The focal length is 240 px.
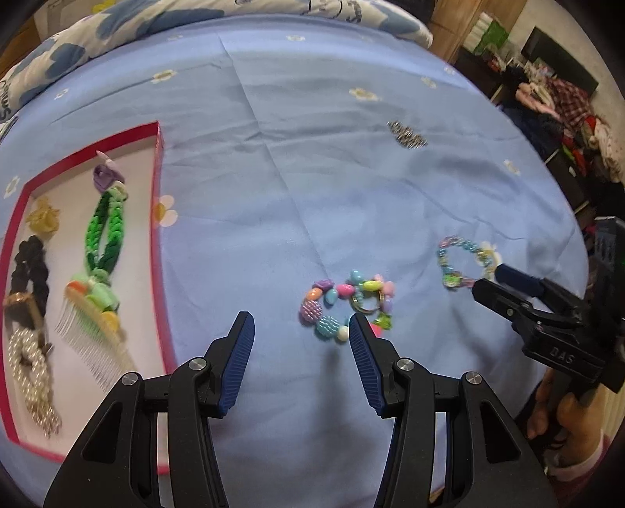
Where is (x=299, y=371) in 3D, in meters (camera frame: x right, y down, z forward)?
(-0.001, 0.069, 0.133)

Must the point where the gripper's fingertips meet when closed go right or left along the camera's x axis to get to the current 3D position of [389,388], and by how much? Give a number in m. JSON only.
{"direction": "right", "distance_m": 0.030}

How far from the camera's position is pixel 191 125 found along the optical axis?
21.8 centimetres

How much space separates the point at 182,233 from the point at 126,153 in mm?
136

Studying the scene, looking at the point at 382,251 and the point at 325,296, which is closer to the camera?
the point at 325,296

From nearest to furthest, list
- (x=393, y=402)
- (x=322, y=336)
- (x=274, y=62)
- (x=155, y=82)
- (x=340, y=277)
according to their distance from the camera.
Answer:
(x=393, y=402), (x=322, y=336), (x=340, y=277), (x=155, y=82), (x=274, y=62)

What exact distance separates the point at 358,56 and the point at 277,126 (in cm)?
39.0

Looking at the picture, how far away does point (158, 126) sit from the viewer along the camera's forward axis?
0.583 feet

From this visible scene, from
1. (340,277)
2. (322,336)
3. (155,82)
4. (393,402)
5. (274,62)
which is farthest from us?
(274,62)

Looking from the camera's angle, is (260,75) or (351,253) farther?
(260,75)

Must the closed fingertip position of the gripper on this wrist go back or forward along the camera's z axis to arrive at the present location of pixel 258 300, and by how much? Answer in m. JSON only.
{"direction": "forward", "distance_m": 0.020}

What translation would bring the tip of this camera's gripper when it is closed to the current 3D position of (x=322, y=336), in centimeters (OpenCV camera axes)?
(1.3, 1.5, 1.5)

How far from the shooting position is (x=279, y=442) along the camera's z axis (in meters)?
0.110

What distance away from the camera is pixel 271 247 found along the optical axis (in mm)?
169

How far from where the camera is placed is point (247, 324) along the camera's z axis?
0.108 m

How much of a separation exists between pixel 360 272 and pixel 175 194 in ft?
0.525

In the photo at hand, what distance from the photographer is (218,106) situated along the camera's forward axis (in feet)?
0.774

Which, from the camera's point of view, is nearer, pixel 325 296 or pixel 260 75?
pixel 325 296

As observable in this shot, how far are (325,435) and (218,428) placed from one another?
0.063 metres

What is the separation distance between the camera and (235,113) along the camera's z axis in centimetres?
23.3

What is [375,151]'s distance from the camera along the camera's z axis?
241 millimetres

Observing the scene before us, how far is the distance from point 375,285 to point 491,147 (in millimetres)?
442

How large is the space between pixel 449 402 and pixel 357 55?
62.2 cm

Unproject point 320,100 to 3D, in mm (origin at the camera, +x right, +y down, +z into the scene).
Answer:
(25, -206, 269)

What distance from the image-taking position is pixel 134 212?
163 millimetres

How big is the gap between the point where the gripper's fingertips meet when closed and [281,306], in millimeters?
24

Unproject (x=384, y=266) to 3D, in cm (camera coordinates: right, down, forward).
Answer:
(6.3, 0.7, 17.6)
